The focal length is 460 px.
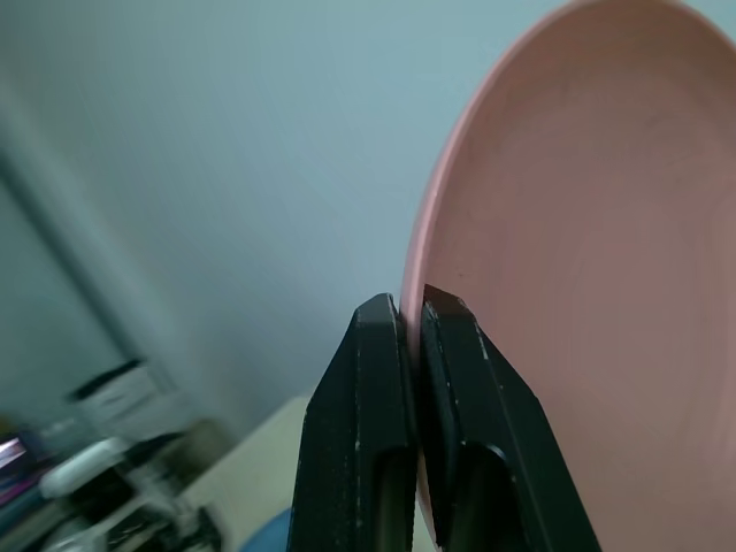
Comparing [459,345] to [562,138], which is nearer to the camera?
[459,345]

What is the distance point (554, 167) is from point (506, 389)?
0.087 meters

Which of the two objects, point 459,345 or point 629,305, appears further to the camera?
point 629,305

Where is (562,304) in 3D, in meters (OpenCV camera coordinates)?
(0.057, 0.009, 0.132)

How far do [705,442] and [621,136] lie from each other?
0.111 meters

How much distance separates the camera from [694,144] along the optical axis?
0.161m

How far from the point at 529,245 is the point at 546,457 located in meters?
0.076

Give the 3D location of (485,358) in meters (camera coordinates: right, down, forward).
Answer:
(0.018, 0.013, 0.070)

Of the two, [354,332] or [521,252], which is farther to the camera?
[521,252]

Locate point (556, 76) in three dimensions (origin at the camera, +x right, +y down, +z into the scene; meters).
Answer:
(0.051, -0.053, 0.121)

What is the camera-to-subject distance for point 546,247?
12.9 centimetres

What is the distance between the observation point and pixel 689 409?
16.0 cm

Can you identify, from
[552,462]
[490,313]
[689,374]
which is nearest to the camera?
[552,462]

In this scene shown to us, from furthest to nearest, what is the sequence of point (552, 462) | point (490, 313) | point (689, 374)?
point (689, 374)
point (490, 313)
point (552, 462)

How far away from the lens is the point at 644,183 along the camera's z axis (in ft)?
0.498

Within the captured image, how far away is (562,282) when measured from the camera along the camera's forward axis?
0.435 ft

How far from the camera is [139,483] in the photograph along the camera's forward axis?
1.014ft

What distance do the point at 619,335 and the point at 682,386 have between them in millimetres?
41

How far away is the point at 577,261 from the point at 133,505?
0.325 m

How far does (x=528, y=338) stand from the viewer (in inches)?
4.86

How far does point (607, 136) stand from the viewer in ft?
0.461

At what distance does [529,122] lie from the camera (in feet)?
0.397

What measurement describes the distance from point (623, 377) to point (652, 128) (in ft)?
0.272
